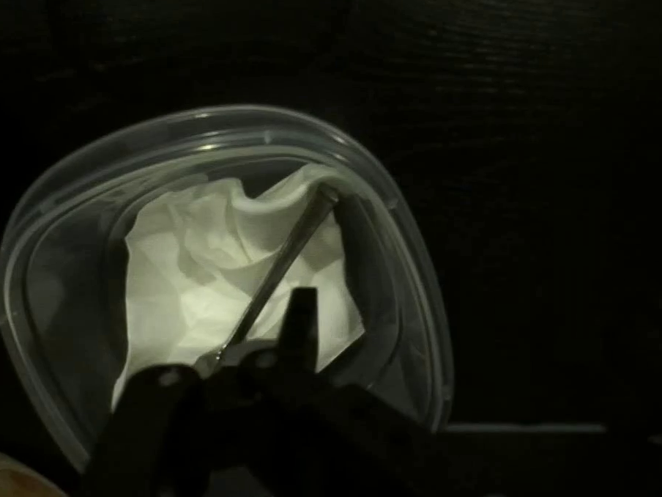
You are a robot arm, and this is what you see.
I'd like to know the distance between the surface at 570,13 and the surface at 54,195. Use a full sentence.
The surface at 54,195 lies at a distance from the surface at 570,13 of about 23.1 cm.

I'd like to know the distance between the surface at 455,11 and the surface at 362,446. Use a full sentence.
The surface at 362,446 lies at a distance from the surface at 455,11 of about 21.9 cm.

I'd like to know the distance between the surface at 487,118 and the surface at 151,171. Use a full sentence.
The surface at 151,171 lies at a distance from the surface at 487,118 of about 15.8 cm.

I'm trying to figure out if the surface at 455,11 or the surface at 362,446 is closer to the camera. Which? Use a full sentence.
Of the two, the surface at 455,11 and the surface at 362,446, the one nearest the camera is the surface at 362,446.

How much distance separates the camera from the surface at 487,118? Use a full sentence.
The surface at 487,118 appears at a camera distance of 25.9 cm.

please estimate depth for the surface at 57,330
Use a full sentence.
The distance between the camera and the surface at 57,330 comes out to 22.6 cm.

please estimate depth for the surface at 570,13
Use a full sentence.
The range from the camera to the surface at 570,13 is 24.4 cm.

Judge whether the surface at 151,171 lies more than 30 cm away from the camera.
nope

